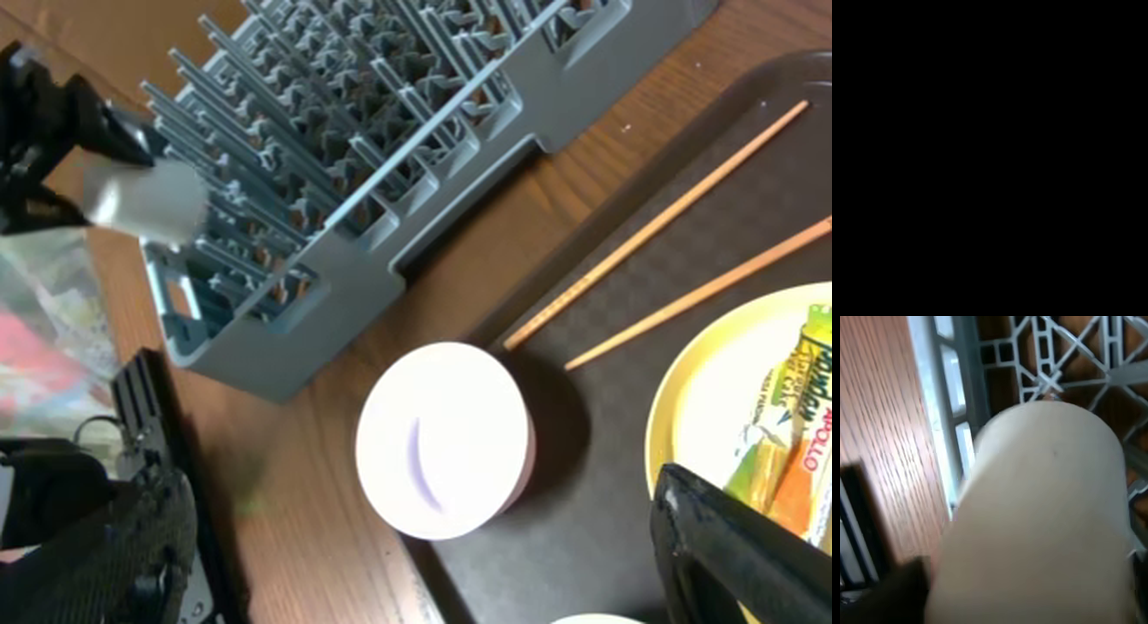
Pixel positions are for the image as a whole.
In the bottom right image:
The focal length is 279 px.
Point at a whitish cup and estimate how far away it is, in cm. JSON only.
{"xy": [1043, 513], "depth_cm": 7.3}
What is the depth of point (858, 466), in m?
0.238
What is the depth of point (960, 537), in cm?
7.5
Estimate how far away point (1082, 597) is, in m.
0.062
